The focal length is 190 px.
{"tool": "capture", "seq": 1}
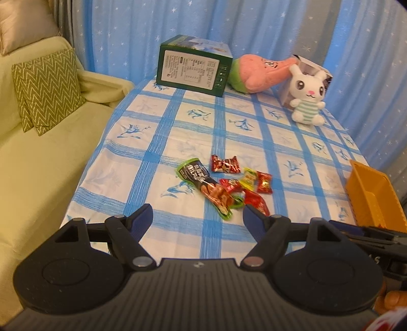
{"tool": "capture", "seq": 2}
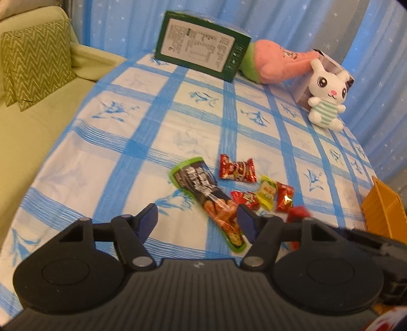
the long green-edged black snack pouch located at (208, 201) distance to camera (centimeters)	19.3
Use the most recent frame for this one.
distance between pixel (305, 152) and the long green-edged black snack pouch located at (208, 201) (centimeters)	26.7
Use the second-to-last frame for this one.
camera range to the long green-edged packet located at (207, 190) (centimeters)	28.7
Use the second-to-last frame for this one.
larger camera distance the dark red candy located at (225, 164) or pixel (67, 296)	dark red candy located at (225, 164)
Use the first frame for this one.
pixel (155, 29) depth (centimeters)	79.0
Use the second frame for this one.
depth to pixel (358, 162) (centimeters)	43.4
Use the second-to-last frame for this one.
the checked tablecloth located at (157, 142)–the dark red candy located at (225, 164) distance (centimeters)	13.5
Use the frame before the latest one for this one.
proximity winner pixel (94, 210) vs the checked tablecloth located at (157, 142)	pixel (94, 210)
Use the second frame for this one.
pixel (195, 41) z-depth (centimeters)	37.3
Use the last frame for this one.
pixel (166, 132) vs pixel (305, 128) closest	pixel (166, 132)
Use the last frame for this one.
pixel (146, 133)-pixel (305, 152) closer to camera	pixel (146, 133)
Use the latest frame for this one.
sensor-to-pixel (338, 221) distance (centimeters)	25.7
